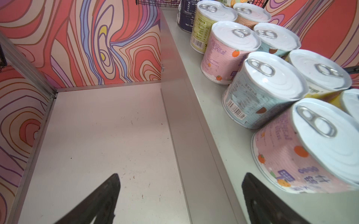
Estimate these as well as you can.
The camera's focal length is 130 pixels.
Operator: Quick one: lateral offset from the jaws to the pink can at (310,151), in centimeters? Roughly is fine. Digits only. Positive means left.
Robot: -10
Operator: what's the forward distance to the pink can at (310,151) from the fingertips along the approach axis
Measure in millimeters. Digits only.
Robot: 10
